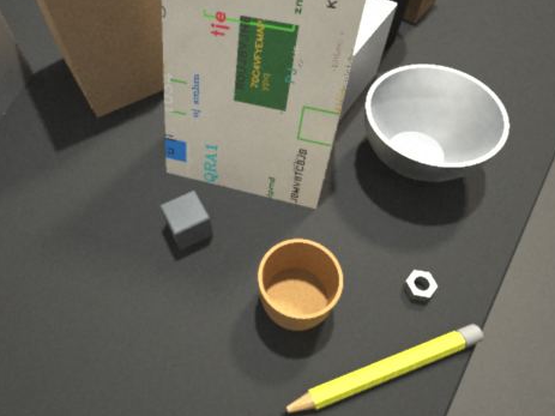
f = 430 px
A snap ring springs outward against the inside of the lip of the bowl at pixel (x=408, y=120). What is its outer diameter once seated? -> 3.5 inches
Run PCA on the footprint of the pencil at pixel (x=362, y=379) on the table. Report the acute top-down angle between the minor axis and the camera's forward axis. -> 22 deg
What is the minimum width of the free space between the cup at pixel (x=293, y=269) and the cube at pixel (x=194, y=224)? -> 1.9 inches
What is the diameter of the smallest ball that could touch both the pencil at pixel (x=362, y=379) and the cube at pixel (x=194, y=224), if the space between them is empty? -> 4.6 inches
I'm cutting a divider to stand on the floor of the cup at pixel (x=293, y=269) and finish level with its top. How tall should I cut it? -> 1.3 inches
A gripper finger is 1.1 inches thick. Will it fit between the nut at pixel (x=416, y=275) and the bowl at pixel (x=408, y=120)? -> yes
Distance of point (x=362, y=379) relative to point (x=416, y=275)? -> 3.0 inches
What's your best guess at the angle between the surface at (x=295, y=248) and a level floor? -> 88 deg
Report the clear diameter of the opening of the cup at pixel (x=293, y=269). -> 1.7 inches
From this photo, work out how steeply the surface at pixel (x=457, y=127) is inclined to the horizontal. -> 51 deg
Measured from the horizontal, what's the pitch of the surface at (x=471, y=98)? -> 77 deg
